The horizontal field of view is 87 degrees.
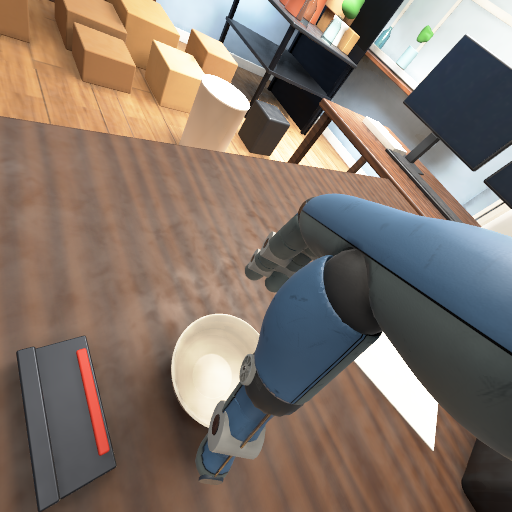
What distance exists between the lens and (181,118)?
2.08 m

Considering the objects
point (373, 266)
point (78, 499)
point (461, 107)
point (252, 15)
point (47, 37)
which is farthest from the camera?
point (252, 15)

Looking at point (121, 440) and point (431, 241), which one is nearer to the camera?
point (431, 241)

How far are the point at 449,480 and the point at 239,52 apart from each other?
13.758 feet

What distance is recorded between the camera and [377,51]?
9.511 ft

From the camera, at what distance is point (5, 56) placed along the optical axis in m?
1.51

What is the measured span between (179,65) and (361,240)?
2358mm

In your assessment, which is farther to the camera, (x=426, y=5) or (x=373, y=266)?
(x=426, y=5)

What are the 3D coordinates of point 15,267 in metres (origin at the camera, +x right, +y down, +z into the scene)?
(-0.274, 0.013, 0.306)

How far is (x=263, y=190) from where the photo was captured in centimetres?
67.2

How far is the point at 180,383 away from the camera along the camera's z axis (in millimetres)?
310

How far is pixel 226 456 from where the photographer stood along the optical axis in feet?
0.58

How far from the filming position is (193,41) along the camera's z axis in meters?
2.18

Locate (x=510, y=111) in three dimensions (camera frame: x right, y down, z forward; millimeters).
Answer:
(1395, -792, 1473)

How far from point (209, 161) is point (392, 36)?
3546 millimetres

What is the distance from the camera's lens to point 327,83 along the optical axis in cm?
299.8

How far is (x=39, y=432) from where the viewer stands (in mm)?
226

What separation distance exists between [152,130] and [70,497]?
6.478ft

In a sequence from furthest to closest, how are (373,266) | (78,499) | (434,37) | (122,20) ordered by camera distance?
(434,37) > (122,20) > (78,499) > (373,266)

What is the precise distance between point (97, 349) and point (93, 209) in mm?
209

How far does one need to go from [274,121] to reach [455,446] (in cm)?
218.5

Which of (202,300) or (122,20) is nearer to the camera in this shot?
(202,300)

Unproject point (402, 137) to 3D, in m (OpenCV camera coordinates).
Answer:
(1.644, -1.330, 3.016)
